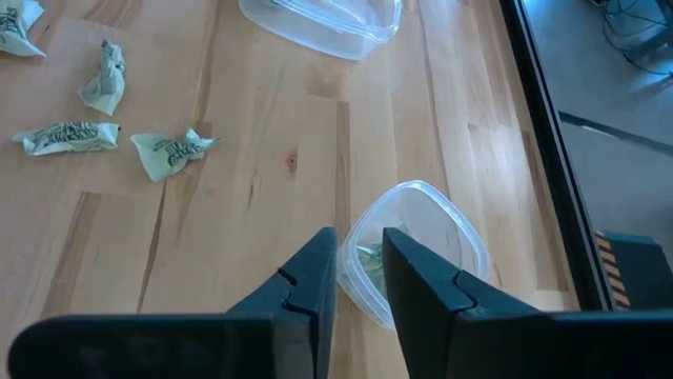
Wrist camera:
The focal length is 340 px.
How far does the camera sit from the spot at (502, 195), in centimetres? About 32.8 cm.
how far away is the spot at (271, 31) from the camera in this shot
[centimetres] About 29.9 cm.
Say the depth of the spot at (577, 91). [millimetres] About 2090 mm.
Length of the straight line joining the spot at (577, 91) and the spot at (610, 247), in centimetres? About 105.9 cm.
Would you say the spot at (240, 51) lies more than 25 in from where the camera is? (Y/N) N.
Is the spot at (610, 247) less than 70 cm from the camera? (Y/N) N.
